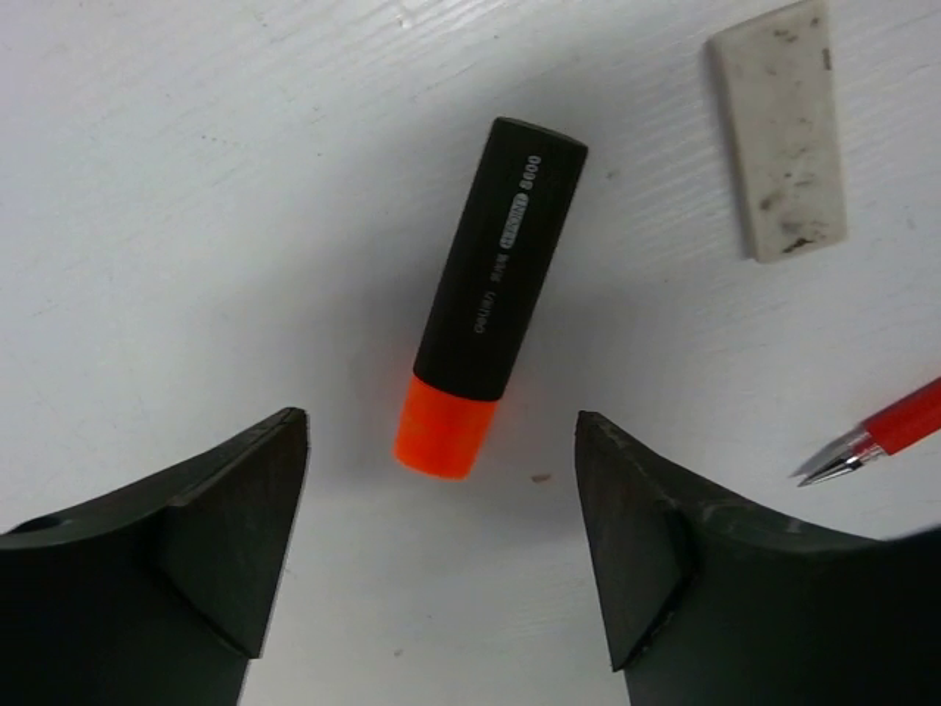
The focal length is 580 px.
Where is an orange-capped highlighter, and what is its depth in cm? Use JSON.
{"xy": [531, 165], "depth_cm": 13.5}
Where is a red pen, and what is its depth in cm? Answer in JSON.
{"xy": [913, 418], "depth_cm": 16.5}
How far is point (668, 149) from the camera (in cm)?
14.1
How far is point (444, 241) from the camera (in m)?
0.159
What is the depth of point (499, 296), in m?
0.150
